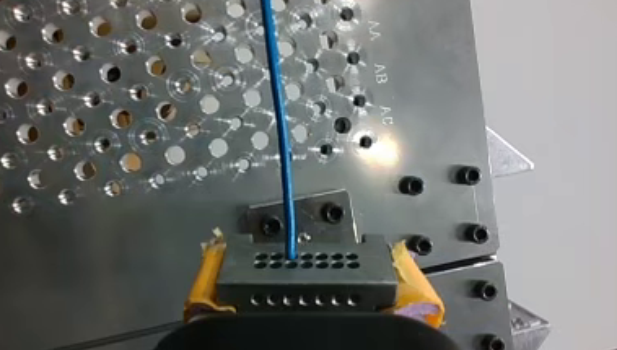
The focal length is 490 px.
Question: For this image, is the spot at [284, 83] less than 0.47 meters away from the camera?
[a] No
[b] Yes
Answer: [b]

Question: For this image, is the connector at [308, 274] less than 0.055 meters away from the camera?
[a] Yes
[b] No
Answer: [b]

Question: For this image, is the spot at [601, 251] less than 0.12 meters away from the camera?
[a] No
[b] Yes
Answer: [a]

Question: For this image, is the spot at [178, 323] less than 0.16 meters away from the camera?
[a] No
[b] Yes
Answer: [a]

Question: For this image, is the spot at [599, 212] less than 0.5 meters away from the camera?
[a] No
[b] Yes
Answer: [b]

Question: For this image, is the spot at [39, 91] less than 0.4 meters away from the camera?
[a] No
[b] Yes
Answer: [b]

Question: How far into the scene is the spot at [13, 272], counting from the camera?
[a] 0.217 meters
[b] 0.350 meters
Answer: [a]

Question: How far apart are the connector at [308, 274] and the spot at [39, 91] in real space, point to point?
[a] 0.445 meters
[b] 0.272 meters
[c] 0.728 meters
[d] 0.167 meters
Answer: [d]

